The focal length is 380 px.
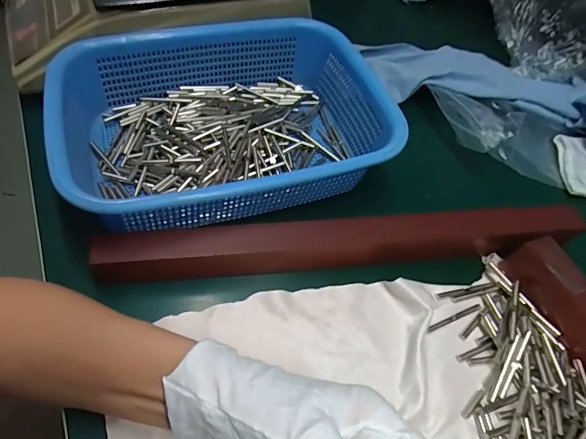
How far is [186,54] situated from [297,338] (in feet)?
0.96

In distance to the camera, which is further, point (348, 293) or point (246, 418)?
point (348, 293)

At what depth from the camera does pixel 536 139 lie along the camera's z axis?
0.45 m

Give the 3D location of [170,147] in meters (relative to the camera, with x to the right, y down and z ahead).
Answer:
(-0.118, -0.068, 0.353)

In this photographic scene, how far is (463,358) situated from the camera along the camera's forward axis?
0.30 m

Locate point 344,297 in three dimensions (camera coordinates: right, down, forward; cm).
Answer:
(4.0, 6.3, 31.7)

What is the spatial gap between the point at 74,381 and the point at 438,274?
286 mm

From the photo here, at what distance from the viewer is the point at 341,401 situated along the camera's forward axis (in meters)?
0.18

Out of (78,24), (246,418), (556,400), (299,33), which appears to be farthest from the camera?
(299,33)

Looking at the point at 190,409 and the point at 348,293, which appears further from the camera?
the point at 348,293

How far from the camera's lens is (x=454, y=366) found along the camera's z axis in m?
0.30

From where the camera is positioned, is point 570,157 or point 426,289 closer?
point 426,289

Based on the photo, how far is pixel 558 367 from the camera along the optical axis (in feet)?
1.00

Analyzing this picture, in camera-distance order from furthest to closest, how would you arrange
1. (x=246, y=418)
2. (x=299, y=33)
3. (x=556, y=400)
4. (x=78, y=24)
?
(x=299, y=33), (x=78, y=24), (x=556, y=400), (x=246, y=418)

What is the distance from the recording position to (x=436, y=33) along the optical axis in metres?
0.68

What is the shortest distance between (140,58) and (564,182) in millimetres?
443

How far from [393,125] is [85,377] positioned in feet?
0.95

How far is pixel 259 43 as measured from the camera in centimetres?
39.8

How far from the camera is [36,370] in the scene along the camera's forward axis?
0.20m

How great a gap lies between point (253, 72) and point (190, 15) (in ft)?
0.29

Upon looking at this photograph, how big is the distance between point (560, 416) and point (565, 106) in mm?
329

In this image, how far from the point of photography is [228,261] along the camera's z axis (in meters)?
0.29

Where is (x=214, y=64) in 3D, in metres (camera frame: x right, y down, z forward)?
(-0.084, -0.165, 0.399)
